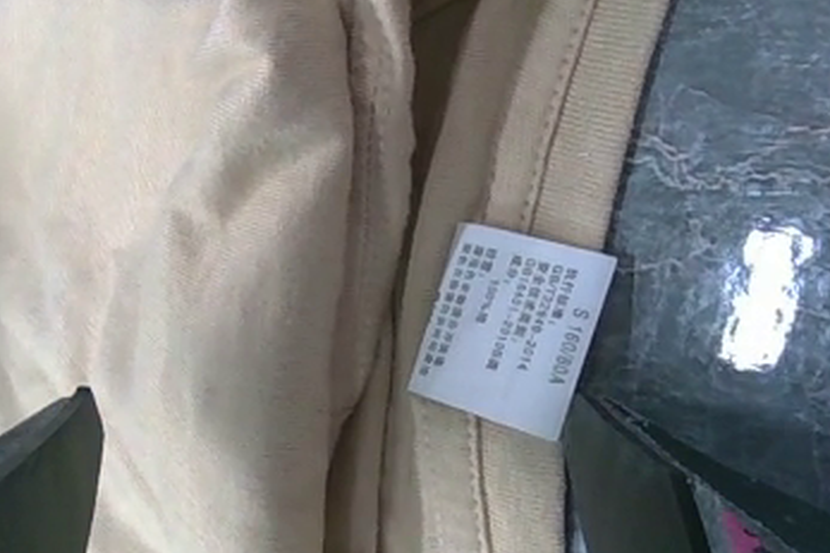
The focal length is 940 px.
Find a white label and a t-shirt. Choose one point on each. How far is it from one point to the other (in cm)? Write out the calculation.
White label: pixel (513, 329), depth ≈ 15.1 cm
T-shirt: pixel (163, 190), depth ≈ 17.5 cm
Offset in the image plane ≈ 6.6 cm
Depth offset = 17.5 - 15.1 = 2.4 cm
Straight-line distance = sqrt(offset in the image plane^2 + depth offset^2) = sqrt(6.6^2 + 2.4^2) = 7.0 cm
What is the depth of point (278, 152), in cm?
14.7
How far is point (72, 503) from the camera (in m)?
0.13
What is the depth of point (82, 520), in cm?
13.8
